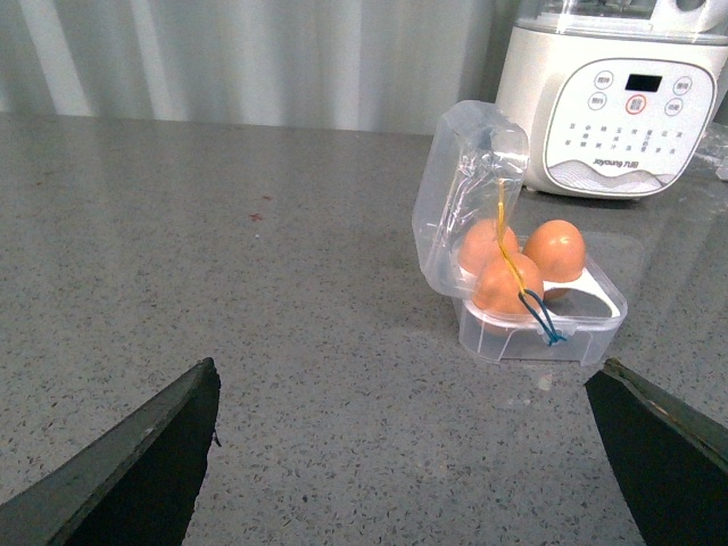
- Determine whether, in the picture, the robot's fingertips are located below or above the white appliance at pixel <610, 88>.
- below
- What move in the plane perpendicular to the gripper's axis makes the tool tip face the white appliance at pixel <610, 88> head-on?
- 22.7cm to the right, 1.3cm up
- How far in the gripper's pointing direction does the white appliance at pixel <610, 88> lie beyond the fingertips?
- around 38.5cm
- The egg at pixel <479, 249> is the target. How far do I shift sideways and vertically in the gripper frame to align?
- 5.5cm to the right, 4.1cm down
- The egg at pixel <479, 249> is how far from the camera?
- around 24.9cm
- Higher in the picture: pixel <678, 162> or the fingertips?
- pixel <678, 162>
